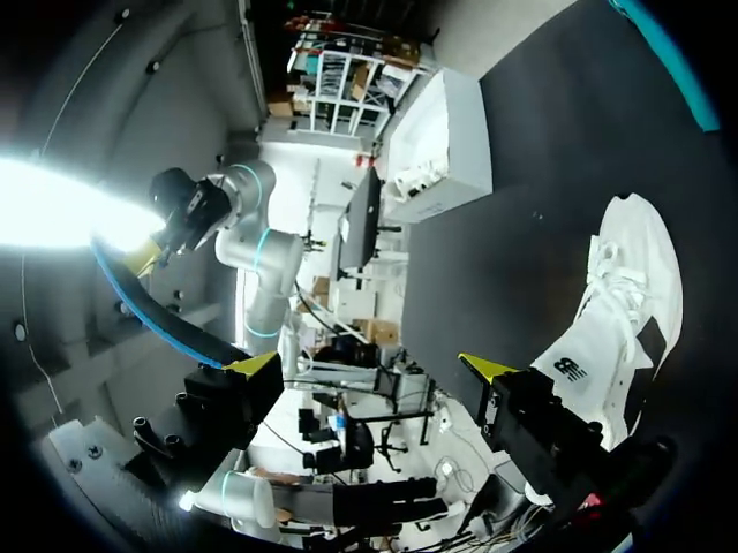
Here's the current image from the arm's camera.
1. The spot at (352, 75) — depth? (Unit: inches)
Roughly 109.8 inches.
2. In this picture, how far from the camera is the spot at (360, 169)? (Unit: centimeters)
Roughly 477.7 centimeters.
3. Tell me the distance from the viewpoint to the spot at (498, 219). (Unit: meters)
Roughly 0.377 meters.
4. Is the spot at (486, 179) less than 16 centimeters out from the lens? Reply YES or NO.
NO.
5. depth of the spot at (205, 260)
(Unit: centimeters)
Roughly 406.6 centimeters.
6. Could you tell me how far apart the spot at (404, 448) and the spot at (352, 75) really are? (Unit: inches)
Roughly 196.2 inches.
